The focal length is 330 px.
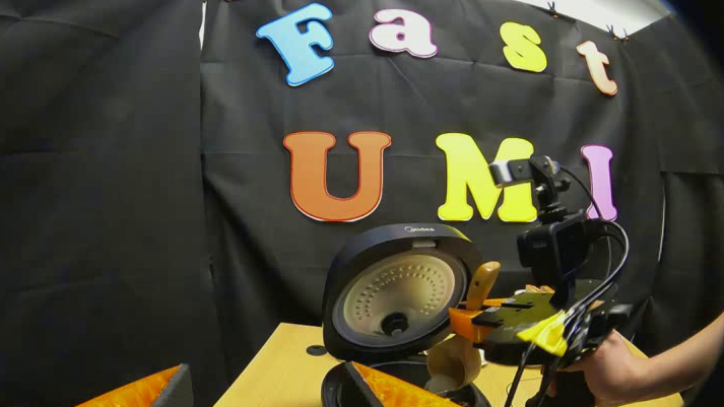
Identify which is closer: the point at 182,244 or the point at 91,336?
the point at 91,336

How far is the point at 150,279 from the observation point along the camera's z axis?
2.263 ft

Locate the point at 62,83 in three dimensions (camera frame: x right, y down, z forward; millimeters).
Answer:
(-625, -336, 437)

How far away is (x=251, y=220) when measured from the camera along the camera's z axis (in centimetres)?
91.5

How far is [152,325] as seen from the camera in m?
0.677

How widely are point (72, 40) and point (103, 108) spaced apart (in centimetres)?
23.1

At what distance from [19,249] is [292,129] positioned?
0.813m

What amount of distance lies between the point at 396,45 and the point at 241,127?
22.87 inches

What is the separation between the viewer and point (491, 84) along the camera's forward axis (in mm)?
926

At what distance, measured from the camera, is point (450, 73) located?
934mm

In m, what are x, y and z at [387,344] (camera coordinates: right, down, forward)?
(0.049, 0.240, 0.453)

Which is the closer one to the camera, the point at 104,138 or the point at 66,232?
the point at 66,232

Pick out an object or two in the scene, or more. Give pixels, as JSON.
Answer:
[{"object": "wooden spoon", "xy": [452, 362]}]

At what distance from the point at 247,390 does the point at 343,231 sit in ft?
1.839

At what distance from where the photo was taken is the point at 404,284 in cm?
41.3

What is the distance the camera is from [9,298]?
31.8 cm

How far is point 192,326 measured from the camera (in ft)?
2.657

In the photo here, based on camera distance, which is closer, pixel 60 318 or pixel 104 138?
pixel 60 318
